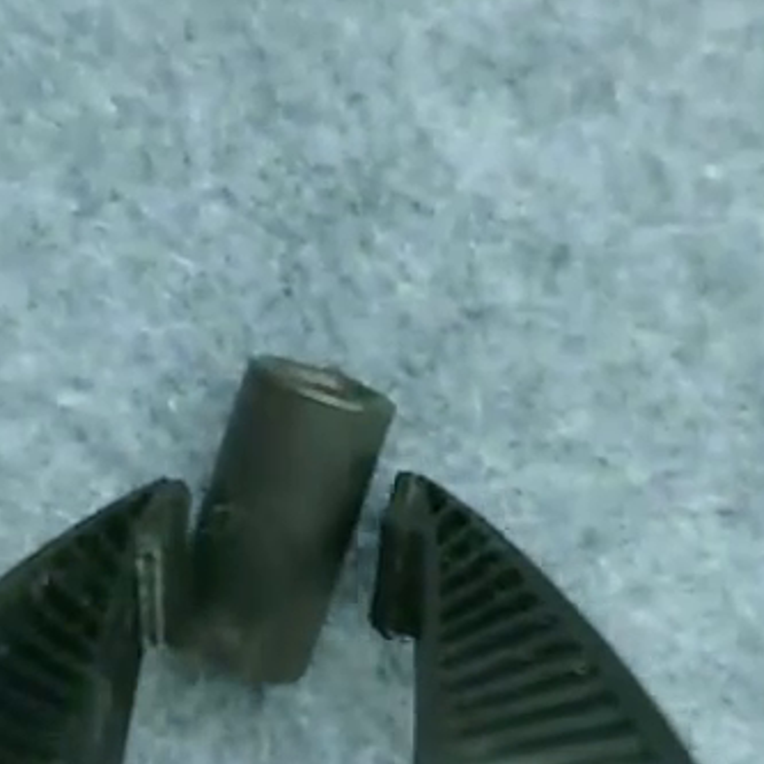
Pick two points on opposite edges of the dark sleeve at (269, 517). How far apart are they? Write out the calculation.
Physical size ≈ 1.7 cm
Endpoints: (204, 495), (349, 544)
Size in the image = √((349 − 204)² + (544 − 495)²) = 153 px
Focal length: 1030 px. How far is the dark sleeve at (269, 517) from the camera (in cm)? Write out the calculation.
Depth = focal length × physical size / size in the image = 1030 × 1.7 / 153 = 11.4 cm
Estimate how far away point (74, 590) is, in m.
0.101
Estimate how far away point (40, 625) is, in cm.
9.7
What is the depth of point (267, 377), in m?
0.111
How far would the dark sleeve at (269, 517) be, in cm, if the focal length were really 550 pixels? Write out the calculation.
Depth = focal length × physical size / size in the image = 550 × 1.7 / 153 = 6.1 cm
